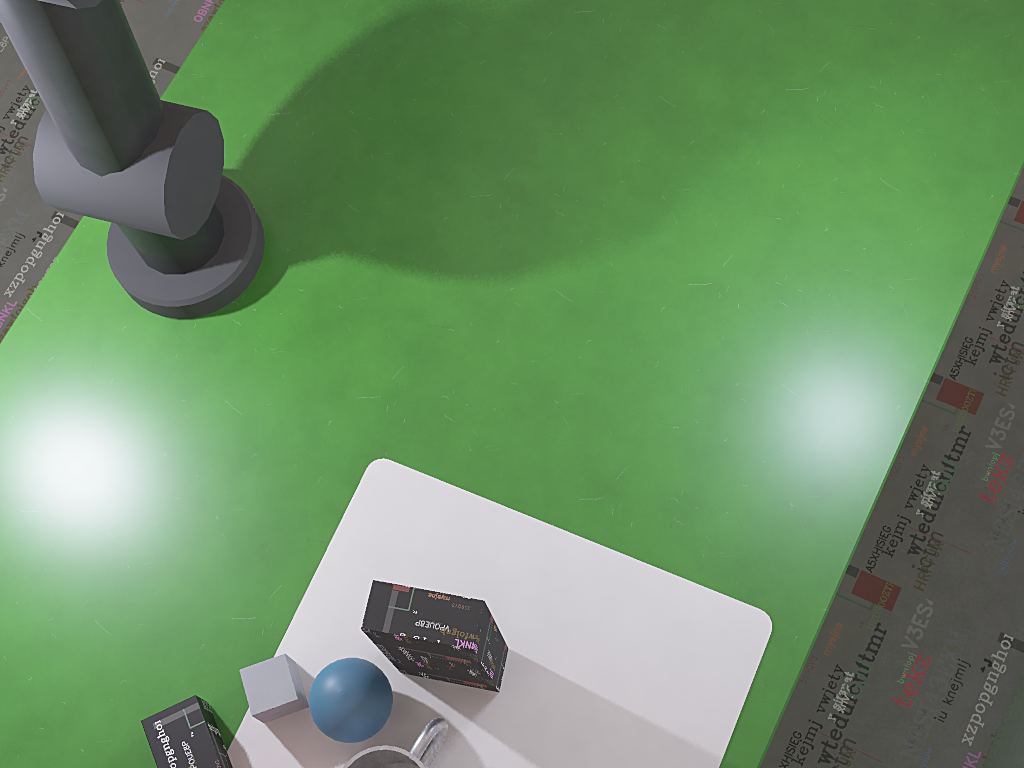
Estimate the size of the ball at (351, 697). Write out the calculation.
Real span ≈ 6.4 cm
Opposite edges: (351, 658), (351, 742)
Span in the image = 742 − 658 = 84 px
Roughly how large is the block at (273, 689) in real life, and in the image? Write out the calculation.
Real span ≈ 4.6 cm
Opposite edges: (265, 660), (281, 716)
Span in the image = √((281 − 265)² + (716 − 660)²) = 58 px
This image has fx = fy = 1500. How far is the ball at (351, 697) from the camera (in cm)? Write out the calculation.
Distance from the camera = focal length × real span ÷ span in the image = 1500 × 6.4 ÷ 84 = 114.3 cm
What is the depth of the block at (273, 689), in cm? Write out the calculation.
Distance from the camera = focal length × real span ÷ span in the image = 1500 × 4.6 ÷ 58 = 119.0 cm
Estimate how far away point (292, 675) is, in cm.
120.1
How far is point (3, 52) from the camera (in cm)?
254.4
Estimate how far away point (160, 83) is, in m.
2.489
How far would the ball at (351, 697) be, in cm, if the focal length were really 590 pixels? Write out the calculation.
Distance from the camera = focal length × real span ÷ span in the image = 590 × 6.4 ÷ 84 = 45.0 cm
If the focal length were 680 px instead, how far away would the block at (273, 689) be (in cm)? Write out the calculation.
Distance from the camera = focal length × real span ÷ span in the image = 680 × 4.6 ÷ 58 = 53.9 cm
